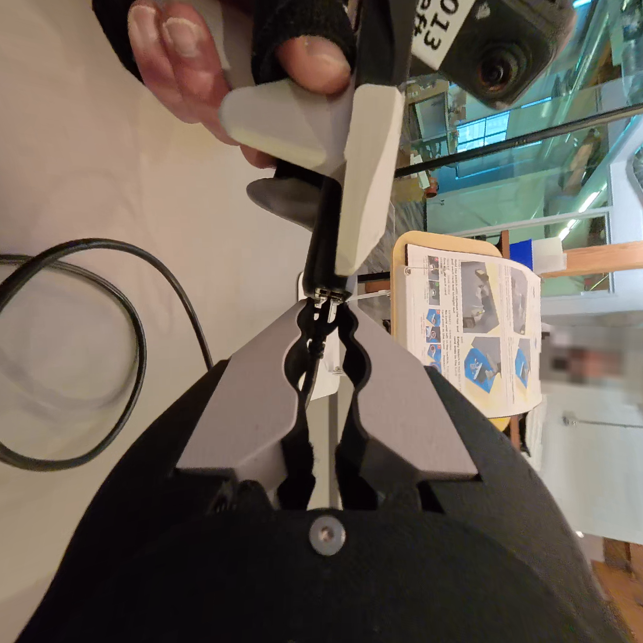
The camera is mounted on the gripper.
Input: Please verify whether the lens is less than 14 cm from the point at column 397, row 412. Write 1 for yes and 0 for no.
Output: 1
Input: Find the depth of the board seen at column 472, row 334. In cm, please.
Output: About 50.4 cm
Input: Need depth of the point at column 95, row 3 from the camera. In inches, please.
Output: About 5.0 in
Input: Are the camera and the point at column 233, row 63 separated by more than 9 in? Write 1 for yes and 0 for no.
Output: 0
